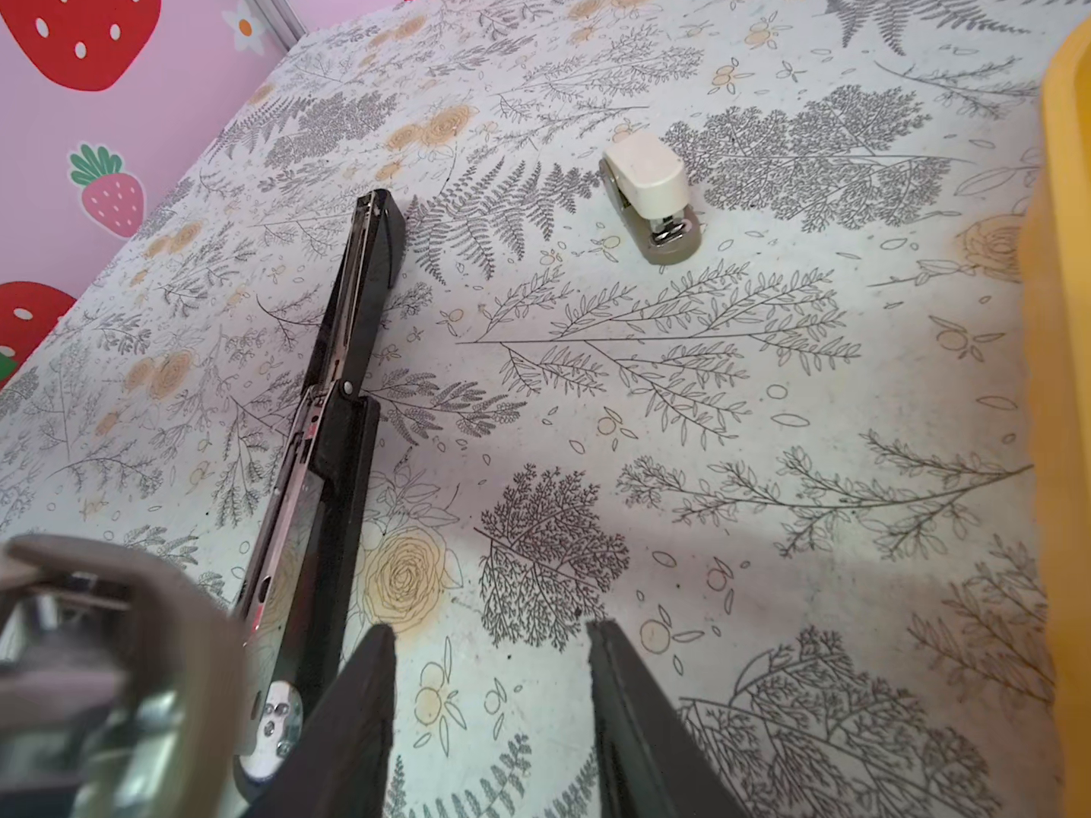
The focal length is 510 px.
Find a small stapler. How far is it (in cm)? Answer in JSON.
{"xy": [646, 178], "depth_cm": 21.3}
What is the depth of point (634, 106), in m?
0.311
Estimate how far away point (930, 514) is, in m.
0.149
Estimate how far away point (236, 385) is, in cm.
32.6
